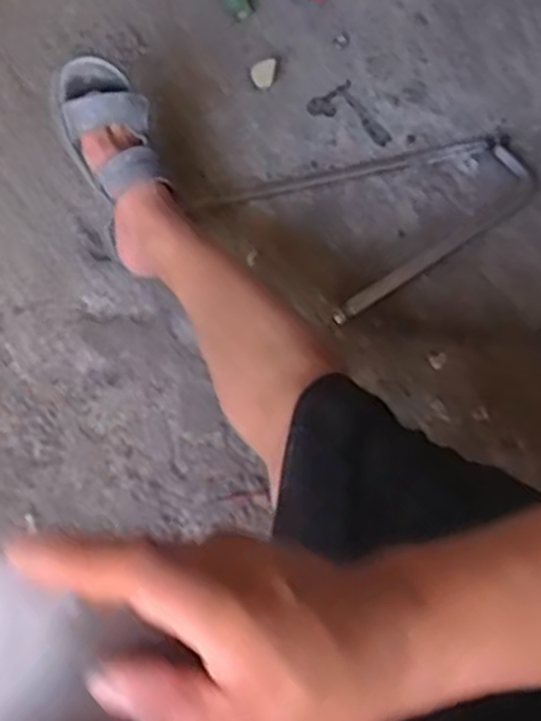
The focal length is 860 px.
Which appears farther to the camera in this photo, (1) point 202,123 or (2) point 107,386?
(1) point 202,123

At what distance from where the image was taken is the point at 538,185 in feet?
3.575

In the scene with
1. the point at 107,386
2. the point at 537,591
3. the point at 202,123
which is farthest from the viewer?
the point at 202,123

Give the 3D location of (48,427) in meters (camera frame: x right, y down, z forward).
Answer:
(-0.242, 0.071, 0.936)

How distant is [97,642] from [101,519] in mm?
595

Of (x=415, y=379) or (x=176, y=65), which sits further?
(x=176, y=65)

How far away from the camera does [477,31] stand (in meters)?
1.177

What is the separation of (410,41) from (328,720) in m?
1.036

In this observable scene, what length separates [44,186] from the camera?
41.14 inches

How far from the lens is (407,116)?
1.120 m

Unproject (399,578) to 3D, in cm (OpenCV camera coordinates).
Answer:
(4.8, 8.1, 35.2)

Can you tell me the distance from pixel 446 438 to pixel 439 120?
0.422m

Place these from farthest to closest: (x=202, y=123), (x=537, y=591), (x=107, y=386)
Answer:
(x=202, y=123) → (x=107, y=386) → (x=537, y=591)

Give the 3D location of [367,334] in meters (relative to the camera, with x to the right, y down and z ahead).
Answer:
(0.107, -0.033, 0.988)

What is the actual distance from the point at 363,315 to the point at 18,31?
63.8 centimetres

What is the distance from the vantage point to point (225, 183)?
1.056 metres

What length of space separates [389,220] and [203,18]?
0.415 meters

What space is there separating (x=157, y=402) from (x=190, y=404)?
37 mm

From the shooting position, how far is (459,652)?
1.108ft

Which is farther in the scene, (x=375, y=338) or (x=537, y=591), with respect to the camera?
(x=375, y=338)

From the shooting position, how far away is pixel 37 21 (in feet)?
3.794

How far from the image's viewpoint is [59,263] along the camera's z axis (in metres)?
1.014

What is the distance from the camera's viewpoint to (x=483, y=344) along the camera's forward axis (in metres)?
0.998
